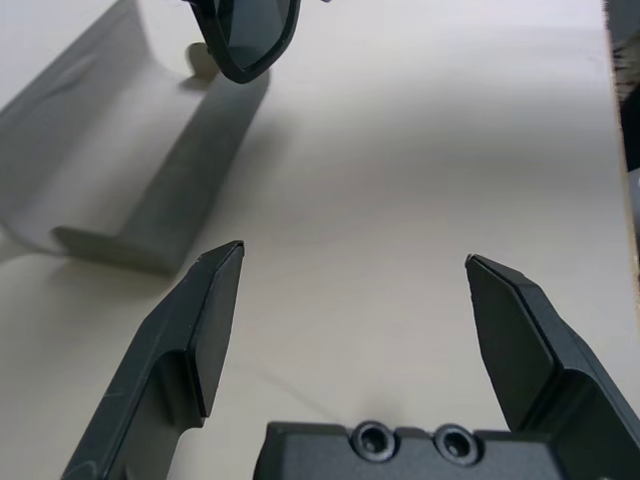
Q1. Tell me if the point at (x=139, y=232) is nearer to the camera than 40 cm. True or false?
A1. True

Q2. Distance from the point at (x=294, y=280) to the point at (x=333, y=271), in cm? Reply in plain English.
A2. The point at (x=294, y=280) lies at a distance from the point at (x=333, y=271) of about 2.0 cm.

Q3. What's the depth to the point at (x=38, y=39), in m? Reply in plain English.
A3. The estimated depth of the point at (x=38, y=39) from the camera is 0.321 m.

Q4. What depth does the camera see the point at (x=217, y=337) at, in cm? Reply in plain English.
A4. From the viewpoint of this photo, the point at (x=217, y=337) is 9.7 cm away.

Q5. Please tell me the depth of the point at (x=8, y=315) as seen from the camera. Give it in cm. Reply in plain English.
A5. From the lens, the point at (x=8, y=315) is about 18.2 cm away.

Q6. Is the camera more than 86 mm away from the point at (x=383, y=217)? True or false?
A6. True

